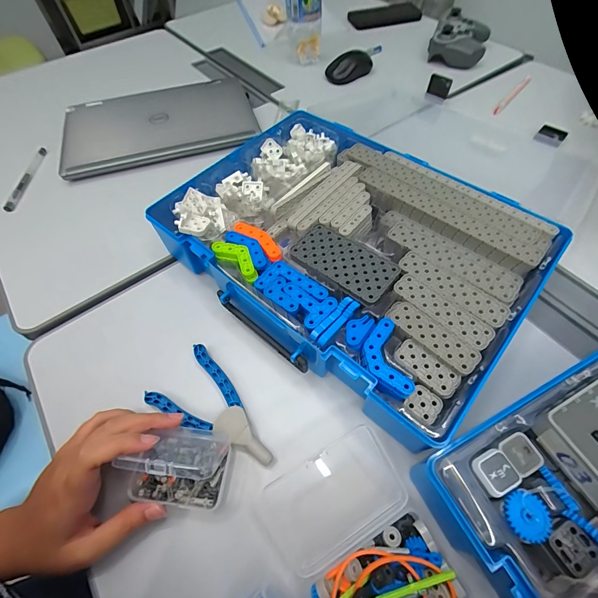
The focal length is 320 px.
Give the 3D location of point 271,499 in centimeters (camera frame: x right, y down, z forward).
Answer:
(-2.3, 16.8, 27.1)

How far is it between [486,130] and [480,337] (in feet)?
1.330

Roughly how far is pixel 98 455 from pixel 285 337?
172mm

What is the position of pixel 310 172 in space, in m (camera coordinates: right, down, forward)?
(0.015, -0.151, 0.390)

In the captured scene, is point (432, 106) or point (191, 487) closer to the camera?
point (191, 487)

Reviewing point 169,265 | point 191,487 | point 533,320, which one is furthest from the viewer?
point 169,265

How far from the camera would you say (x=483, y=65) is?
58.4cm

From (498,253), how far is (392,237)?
0.101 m

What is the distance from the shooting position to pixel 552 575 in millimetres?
199

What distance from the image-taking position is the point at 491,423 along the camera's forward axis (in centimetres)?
23.3

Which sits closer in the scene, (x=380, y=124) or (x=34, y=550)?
(x=34, y=550)

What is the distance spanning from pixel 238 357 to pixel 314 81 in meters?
0.546

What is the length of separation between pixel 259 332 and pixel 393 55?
61.0cm

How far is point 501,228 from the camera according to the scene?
320 mm

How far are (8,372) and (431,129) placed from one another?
3.074 ft

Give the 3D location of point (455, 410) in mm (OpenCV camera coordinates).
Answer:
(115, 82, 237)

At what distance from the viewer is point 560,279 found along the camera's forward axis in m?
0.361

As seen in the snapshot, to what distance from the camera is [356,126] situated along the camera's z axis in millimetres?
496

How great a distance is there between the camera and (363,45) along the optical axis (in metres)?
0.624

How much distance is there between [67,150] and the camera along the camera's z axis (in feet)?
2.052

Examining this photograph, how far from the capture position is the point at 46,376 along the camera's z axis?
35.9cm

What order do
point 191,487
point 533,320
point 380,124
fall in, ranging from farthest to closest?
point 380,124
point 533,320
point 191,487

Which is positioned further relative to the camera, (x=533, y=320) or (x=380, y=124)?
(x=380, y=124)
